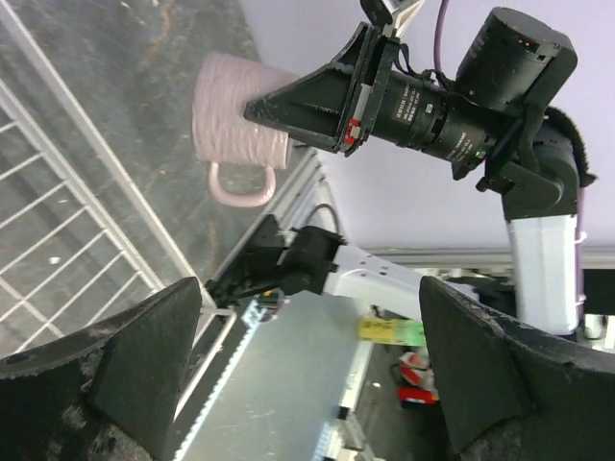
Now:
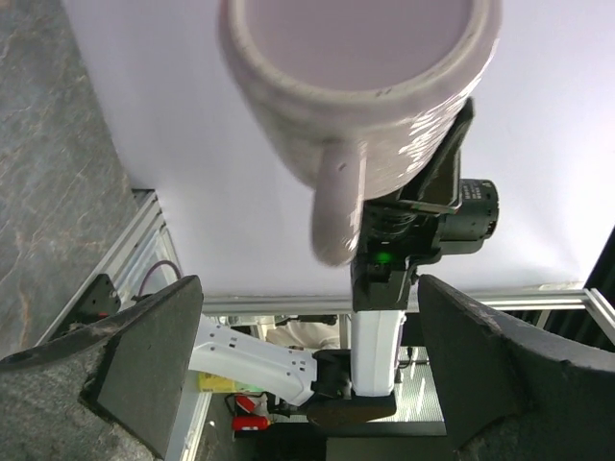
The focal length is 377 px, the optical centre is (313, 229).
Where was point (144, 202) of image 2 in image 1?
[304, 155]
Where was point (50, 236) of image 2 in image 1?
[228, 177]
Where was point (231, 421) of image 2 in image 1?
[396, 389]
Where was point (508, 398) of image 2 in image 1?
on the gripper
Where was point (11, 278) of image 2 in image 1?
[202, 207]
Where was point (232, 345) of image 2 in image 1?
[382, 273]
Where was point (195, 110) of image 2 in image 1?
hidden
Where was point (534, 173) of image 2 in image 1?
out of view
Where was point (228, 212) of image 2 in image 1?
[381, 160]
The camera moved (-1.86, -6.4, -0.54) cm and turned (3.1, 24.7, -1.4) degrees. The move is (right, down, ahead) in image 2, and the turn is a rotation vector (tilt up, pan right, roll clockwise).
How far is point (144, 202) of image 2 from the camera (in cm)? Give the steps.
Same point in image 1: (304, 155)
Lens distortion: small
Corrected for the turn = (304, 155) rotated by (-3.1, -24.7, 1.4) degrees = (131, 167)
Disparity in y = 167 - 202 = -35 px
Pixels from centre = 167 - 229 = -62 px
Depth = (focal length × move down - pixels from centre × move ahead) / disparity = (377 × (-6.4) - (-62) × (-0.54)) / (-35) = (-2412.8 - 33.48) / (-35) = -2446.28 / (-35) = 69.9 cm
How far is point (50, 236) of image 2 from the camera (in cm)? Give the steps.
Same point in image 1: (228, 177)
Lens distortion: small
Corrected for the turn = (228, 177) rotated by (-3.1, -24.7, 1.4) degrees = (28, 184)
Disparity in y = 184 - 236 = -52 px
Pixels from centre = 184 - 229 = -45 px
Depth = (focal length × move down - pixels from centre × move ahead) / disparity = (377 × (-6.4) - (-45) × (-0.54)) / (-52) = (-2412.8 - 24.3) / (-52) = -2437.1 / (-52) = 46.9 cm
